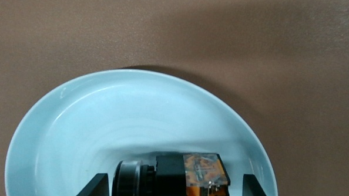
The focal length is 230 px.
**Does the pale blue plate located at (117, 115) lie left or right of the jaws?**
From what I can see, left.

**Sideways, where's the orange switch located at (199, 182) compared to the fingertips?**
Just about 1.6 centimeters to the right.

